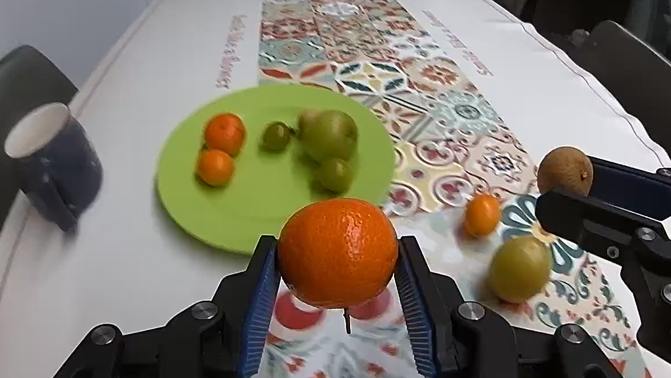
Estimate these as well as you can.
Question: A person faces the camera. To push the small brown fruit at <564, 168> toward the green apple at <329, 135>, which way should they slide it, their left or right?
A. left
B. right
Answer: B.

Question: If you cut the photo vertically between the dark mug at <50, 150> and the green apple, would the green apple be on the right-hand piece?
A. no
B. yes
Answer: B.

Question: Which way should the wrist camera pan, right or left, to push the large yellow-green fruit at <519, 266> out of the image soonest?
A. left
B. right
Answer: A.

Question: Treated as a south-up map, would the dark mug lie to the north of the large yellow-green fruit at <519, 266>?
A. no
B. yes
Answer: A.

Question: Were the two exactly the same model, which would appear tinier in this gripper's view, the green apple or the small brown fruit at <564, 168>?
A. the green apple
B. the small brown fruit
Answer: A.

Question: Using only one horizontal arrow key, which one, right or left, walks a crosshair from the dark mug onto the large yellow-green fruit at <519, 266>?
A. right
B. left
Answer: A.

